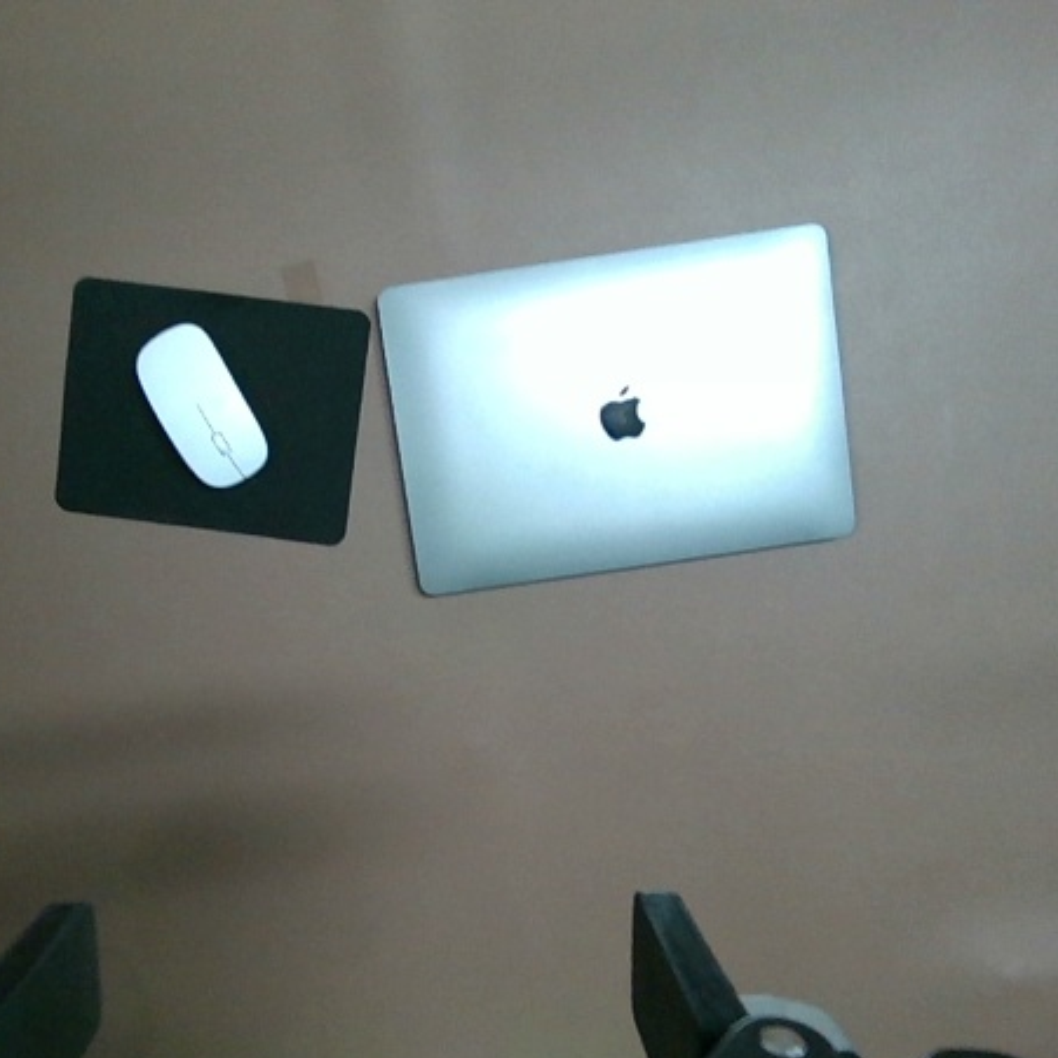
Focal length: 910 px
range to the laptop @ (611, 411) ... 61.6 centimetres
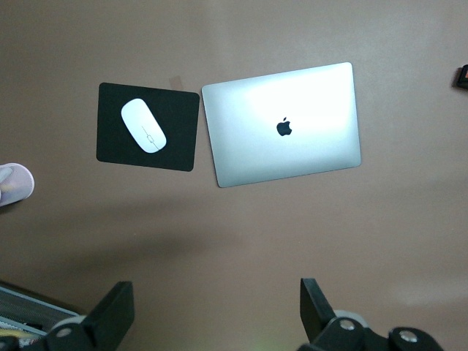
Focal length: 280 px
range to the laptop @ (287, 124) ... 57.7 centimetres
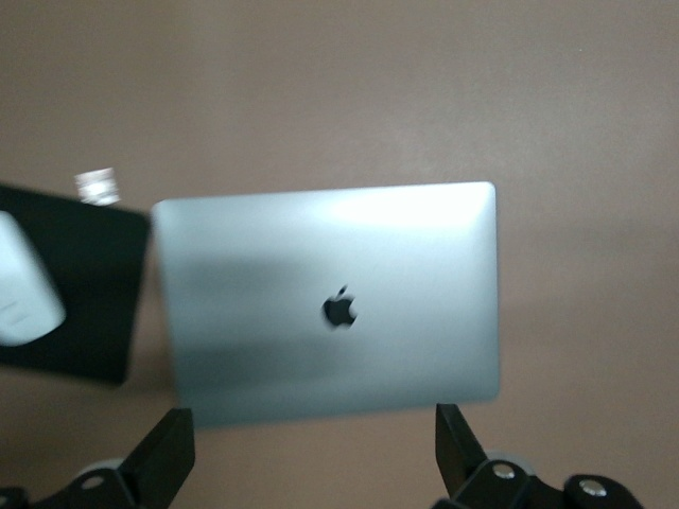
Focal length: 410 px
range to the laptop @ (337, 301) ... 37.7 centimetres
